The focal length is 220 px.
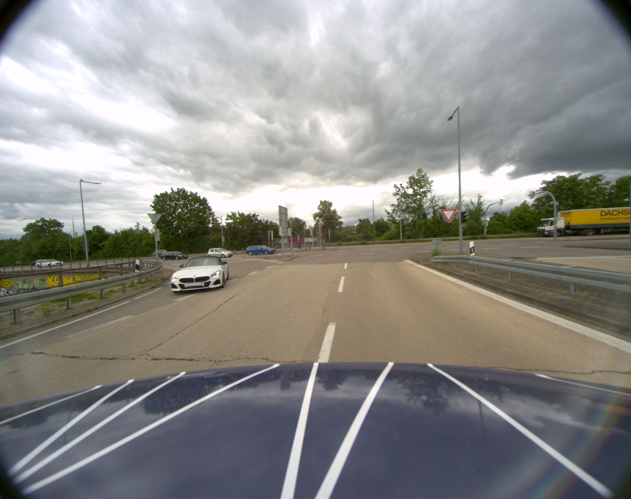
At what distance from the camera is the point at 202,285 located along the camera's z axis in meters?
8.15

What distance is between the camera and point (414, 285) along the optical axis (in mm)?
8070

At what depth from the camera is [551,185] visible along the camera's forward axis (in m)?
39.0

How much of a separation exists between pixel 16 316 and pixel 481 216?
5440 centimetres

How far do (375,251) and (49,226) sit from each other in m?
95.6

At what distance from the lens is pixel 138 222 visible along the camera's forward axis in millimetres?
68253

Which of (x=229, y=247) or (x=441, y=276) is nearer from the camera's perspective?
(x=441, y=276)

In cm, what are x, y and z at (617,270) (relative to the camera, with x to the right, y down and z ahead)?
(1180, 73, 870)

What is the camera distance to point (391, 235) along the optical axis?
149 feet

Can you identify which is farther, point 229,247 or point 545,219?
point 229,247

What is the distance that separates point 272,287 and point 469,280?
24.6ft

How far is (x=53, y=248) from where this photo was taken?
198 ft

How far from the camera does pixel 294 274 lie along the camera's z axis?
12.7 m

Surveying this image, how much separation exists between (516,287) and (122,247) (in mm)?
78316

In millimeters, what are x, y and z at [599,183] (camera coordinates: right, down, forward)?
(47155, -11335, 36974)

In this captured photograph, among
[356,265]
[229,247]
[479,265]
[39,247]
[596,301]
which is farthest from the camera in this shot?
[39,247]

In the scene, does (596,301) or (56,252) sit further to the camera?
(56,252)

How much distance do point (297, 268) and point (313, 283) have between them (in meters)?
5.71

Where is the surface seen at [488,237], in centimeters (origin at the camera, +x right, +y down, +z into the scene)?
(3129, -265, 4029)

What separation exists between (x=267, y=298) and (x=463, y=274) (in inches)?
304

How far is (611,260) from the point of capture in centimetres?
1133

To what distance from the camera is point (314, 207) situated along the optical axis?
5010cm

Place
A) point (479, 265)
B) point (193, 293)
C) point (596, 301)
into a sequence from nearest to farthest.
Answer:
point (596, 301)
point (479, 265)
point (193, 293)
